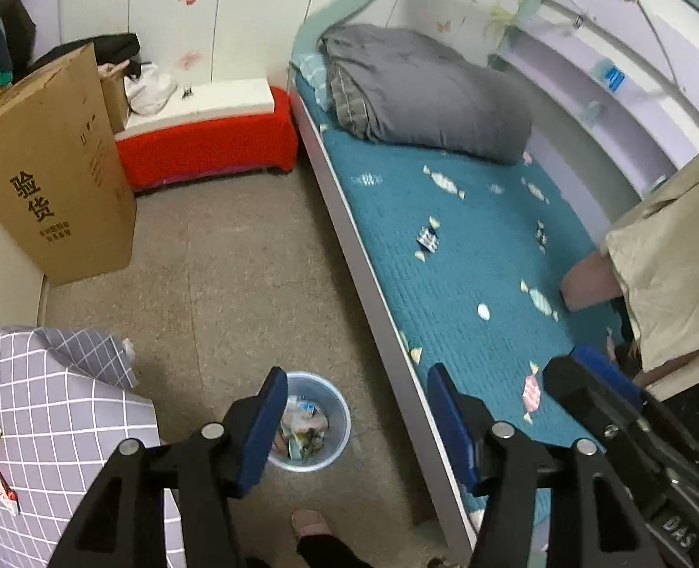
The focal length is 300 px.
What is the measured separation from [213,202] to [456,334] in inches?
43.99

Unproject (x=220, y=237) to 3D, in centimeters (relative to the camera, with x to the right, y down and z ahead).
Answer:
(-52.2, -19.3, 113.1)

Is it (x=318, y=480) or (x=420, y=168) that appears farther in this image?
(x=420, y=168)

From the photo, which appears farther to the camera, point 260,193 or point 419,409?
point 260,193

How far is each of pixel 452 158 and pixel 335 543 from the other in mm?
1338

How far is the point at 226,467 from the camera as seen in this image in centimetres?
6.3

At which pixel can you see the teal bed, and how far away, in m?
(476, 262), 0.794 m

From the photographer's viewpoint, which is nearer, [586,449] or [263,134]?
[586,449]

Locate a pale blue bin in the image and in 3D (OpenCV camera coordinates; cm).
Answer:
(339, 411), at (-2.7, 32.3, 71.2)

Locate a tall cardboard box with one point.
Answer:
(60, 179)

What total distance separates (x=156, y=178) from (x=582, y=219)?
6.517 feet

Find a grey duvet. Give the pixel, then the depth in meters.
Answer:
[427, 96], 0.833 meters

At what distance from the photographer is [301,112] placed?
109.2cm

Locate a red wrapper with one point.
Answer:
(3, 490)

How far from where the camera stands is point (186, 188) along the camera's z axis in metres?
1.205

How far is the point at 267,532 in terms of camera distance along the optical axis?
66.0 cm

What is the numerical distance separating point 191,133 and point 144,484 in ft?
4.071

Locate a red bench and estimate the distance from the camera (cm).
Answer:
(206, 144), 102.8 cm

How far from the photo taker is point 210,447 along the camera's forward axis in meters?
0.065

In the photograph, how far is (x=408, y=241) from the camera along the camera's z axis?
2.522 feet

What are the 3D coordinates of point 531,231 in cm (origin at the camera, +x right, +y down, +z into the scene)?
(67.0, -20.0, 95.2)

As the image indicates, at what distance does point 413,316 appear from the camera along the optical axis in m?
0.660

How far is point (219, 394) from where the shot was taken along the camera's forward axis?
0.848 metres
